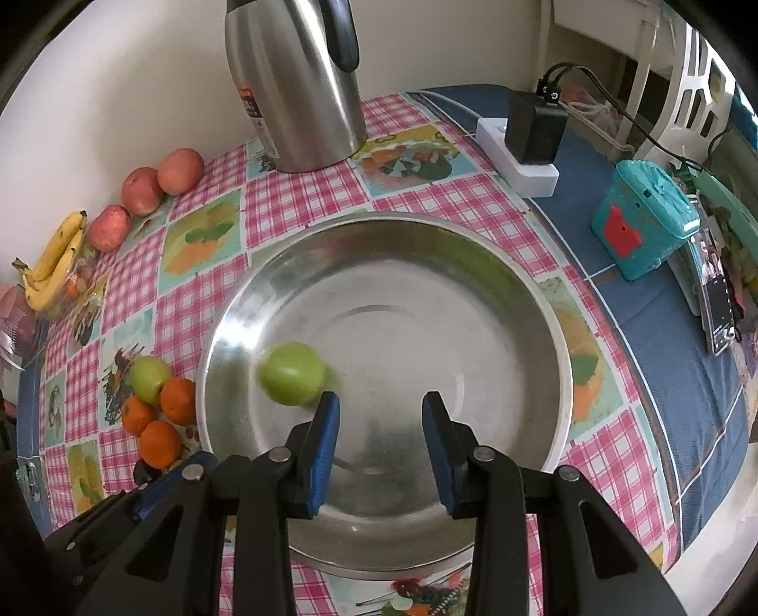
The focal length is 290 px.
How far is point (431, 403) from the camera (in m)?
0.107
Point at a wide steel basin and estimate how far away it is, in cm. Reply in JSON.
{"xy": [520, 303], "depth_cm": 16.9}
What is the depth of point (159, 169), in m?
0.285
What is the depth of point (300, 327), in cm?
21.0
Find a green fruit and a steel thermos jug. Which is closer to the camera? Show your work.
Green fruit: at (291, 373), depth ≈ 16.4 cm
Steel thermos jug: at (298, 84), depth ≈ 19.6 cm
Depths: 16.4 < 19.6
Answer: green fruit
